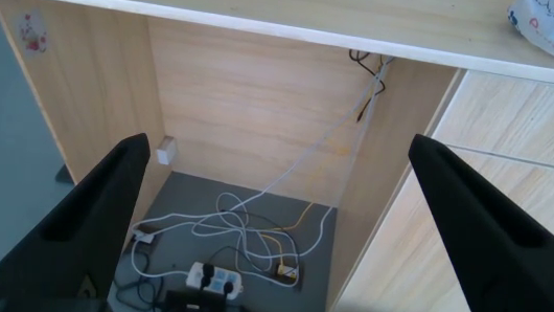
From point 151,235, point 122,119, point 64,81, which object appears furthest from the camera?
point 151,235

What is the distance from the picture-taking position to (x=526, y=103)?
0.473 metres

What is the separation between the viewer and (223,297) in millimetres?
1090

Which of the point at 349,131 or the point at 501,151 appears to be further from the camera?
the point at 349,131

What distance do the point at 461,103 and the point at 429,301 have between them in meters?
0.595

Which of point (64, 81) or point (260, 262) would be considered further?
point (260, 262)

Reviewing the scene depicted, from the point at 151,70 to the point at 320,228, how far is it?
32.12 inches

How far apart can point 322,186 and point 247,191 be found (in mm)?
305

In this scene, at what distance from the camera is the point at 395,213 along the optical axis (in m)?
0.668

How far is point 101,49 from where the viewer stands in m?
0.791

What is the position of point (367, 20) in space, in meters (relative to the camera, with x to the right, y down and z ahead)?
(0.128, -0.191, 0.489)

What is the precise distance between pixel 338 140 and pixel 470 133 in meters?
0.633

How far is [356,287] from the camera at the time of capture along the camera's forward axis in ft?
2.929

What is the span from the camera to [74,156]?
0.799 m

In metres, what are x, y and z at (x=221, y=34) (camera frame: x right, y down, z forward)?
(-0.157, -0.342, 0.954)

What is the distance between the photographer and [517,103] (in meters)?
0.475

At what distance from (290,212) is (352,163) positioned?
0.315 meters

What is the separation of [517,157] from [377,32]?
0.294 meters

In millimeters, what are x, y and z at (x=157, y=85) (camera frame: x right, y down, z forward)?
(-394, -232, 1107)

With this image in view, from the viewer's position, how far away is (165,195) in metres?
1.363

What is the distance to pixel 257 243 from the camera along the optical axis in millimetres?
1246

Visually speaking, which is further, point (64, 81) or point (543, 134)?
point (64, 81)

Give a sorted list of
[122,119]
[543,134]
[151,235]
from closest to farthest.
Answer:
1. [543,134]
2. [122,119]
3. [151,235]
